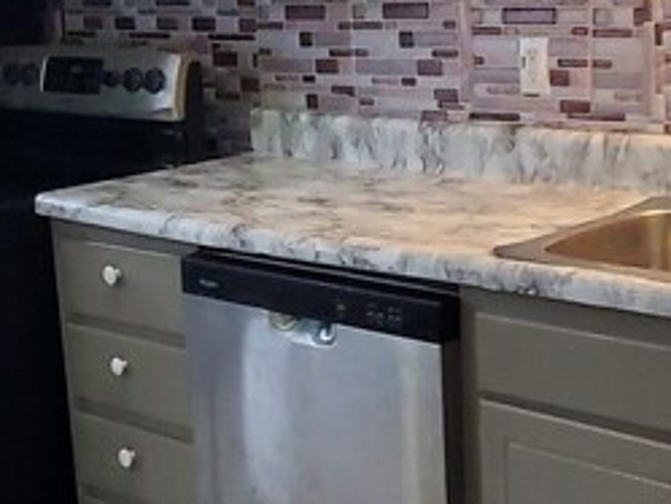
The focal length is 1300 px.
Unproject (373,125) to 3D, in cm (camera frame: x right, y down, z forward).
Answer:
(8, -27, 281)

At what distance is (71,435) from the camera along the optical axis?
270 cm

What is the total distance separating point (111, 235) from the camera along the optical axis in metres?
2.46

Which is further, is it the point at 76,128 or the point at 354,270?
the point at 76,128

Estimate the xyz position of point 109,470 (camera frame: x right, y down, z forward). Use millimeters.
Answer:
(-456, 438, 2624)

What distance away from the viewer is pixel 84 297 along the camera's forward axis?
256cm

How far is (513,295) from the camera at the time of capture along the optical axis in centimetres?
191

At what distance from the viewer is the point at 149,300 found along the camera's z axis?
2.43m

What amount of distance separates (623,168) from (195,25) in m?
1.17

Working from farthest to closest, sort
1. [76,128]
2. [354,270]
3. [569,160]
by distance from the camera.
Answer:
[76,128]
[569,160]
[354,270]

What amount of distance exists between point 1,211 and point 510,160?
1012mm

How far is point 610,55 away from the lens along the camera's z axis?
246cm

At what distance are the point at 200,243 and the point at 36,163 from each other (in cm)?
88

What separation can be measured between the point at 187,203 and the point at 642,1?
0.92m

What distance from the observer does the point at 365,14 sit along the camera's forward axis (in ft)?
9.22

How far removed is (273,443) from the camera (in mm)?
2237

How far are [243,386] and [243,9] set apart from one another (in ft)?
3.61

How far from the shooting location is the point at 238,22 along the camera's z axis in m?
3.03

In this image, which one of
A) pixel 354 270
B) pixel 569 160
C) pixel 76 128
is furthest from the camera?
pixel 76 128

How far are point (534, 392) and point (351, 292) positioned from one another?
12.8 inches

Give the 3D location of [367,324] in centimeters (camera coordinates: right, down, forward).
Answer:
(5, 11, 204)
